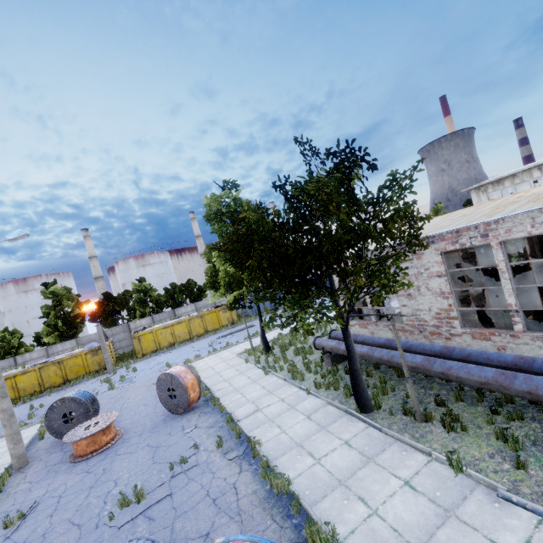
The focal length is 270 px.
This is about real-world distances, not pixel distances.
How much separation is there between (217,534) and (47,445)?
12.5 metres

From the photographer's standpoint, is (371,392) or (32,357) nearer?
(371,392)

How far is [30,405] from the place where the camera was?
20156 mm

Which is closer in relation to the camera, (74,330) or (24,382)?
(24,382)

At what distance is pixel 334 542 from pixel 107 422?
10892 millimetres

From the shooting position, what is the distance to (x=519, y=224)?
8.34 meters

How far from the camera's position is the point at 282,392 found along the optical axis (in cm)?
1205

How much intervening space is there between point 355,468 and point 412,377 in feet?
15.8

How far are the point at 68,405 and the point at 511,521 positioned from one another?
1673 cm

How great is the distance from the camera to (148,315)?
39.1 metres

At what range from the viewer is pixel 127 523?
7.08 metres

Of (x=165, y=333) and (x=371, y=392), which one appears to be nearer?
(x=371, y=392)

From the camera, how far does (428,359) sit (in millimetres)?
8656

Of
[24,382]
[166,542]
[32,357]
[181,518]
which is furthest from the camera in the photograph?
[32,357]

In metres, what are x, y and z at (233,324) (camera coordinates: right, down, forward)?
(-4.62, 6.48, 33.19)

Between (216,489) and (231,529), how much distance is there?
1420 millimetres

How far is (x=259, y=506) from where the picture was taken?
639cm

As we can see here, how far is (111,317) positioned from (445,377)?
40371 millimetres

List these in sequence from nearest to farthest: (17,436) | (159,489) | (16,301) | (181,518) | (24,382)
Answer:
(181,518) < (159,489) < (17,436) < (24,382) < (16,301)

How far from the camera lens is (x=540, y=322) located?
9.83 m

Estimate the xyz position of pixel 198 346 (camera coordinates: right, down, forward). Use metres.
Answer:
(-7.21, 7.38, 26.67)

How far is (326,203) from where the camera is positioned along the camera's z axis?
29.5ft

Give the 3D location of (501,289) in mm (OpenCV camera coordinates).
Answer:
(15007, 1188, 17688)
